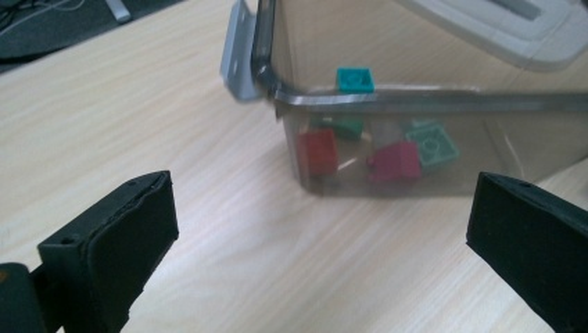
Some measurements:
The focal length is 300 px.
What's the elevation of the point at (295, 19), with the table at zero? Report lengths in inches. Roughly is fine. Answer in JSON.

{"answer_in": 3}

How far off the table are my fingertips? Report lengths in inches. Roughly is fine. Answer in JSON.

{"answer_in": 5}

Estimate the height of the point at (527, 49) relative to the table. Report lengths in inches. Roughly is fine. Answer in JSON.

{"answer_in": 1}

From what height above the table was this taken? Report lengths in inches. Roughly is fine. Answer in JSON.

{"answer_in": 9}

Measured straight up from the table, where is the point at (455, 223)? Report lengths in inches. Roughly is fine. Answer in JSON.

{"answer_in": 0}

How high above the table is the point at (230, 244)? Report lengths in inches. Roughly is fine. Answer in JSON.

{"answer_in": 0}

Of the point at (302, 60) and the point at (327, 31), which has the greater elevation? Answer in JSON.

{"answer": "point at (327, 31)"}

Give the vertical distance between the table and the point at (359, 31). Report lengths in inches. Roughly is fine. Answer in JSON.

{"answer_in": 2}

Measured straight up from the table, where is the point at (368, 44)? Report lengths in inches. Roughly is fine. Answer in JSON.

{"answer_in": 2}

